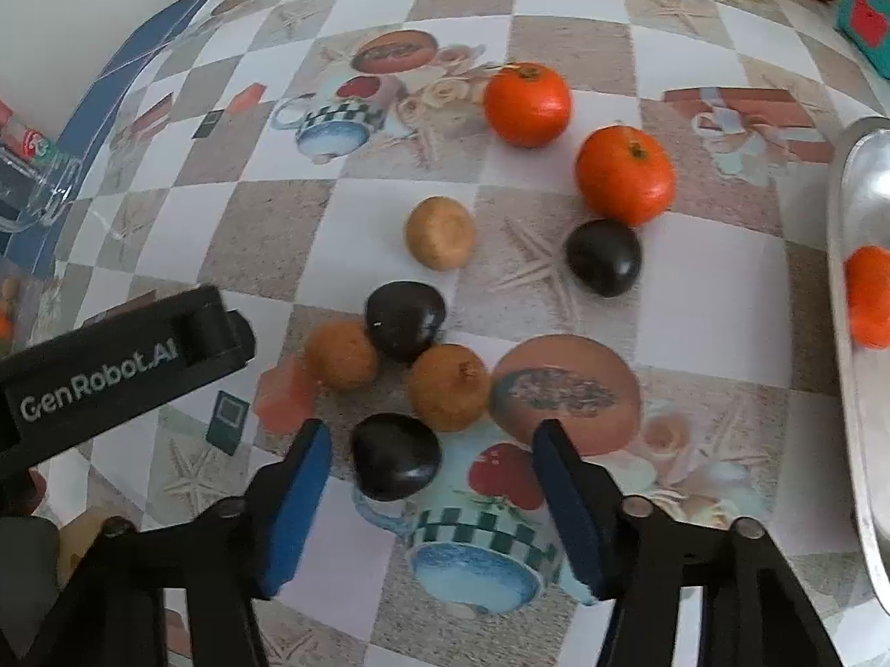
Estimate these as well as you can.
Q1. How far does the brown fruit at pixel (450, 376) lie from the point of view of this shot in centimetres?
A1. 11.7 centimetres

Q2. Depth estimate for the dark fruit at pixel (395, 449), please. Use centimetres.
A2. 11.7 centimetres

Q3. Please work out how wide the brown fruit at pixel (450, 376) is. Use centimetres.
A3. 2.4 centimetres

